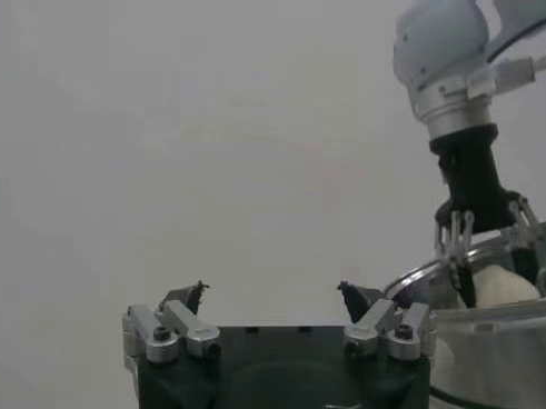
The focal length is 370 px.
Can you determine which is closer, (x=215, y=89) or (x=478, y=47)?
(x=478, y=47)

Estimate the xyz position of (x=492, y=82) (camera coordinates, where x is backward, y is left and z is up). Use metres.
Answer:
(-0.338, -0.197, 0.109)

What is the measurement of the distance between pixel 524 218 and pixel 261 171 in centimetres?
37.7

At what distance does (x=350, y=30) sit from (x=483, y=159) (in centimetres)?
42.5

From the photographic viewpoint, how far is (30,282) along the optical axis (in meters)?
0.550

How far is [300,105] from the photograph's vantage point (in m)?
0.653

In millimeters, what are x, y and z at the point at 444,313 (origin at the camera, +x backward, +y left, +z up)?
(-277, -127, -81)

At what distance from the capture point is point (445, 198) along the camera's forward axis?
692mm

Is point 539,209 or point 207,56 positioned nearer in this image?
point 207,56

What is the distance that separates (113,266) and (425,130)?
60.3cm

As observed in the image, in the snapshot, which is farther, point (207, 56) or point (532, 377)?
point (207, 56)

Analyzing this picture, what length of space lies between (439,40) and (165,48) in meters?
0.437

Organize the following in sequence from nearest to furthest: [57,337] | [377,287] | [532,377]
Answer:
1. [532,377]
2. [57,337]
3. [377,287]

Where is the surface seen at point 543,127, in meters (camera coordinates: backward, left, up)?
(-0.756, -0.539, 0.154)

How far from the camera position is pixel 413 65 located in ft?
1.206

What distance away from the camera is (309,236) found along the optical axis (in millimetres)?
639

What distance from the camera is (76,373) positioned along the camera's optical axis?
1.837ft

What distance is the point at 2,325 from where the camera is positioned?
1.763ft

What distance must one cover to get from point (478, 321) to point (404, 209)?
0.433m

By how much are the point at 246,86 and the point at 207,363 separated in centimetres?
55.7

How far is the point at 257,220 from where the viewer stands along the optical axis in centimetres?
62.5

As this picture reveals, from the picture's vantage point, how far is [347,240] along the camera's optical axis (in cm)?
65.0

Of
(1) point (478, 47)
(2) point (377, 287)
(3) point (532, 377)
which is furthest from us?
(2) point (377, 287)
